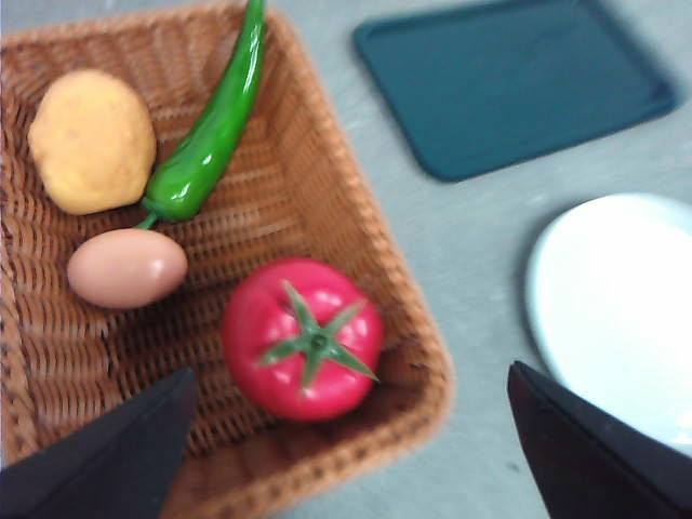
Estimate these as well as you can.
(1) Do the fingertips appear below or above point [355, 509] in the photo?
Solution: Above.
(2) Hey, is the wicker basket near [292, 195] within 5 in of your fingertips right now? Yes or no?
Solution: No.
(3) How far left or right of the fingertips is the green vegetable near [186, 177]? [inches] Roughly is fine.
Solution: 4 left
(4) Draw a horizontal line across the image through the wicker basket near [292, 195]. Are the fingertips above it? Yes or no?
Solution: No.
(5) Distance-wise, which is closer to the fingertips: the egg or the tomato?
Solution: tomato
